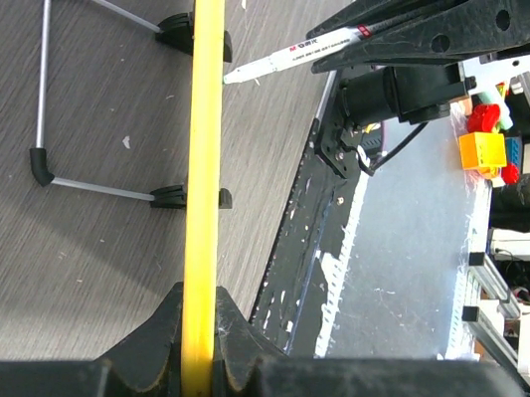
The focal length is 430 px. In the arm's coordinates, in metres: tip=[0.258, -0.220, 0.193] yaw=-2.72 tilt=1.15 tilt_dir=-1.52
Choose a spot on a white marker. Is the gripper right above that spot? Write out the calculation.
White marker: at (323, 45)
Spot straight below the gripper: (29, 298)
Gap right in the picture ≈ 0.091 m
Gap up in the picture ≈ 0.134 m
Picture right, in the arm's axes = (cos(yaw), sin(yaw)) = (cos(-2.72), sin(-2.72)) = (-0.912, -0.409)
Picture up, in the arm's axes = (-sin(yaw), cos(yaw)) = (0.409, -0.912)
Move = gap right × picture right + gap up × picture up = 0.091 × (-0.912, -0.409) + 0.134 × (0.409, -0.912) = (-0.028, -0.159) m
Target = tip + move = (0.258, -0.220) + (-0.028, -0.159) = (0.230, -0.379) m
Length of the move = √((-0.028)² + (-0.159)²) = 0.161 m
Lined up (within 0.02 m)? 0.161 ≥ 0.02, so no
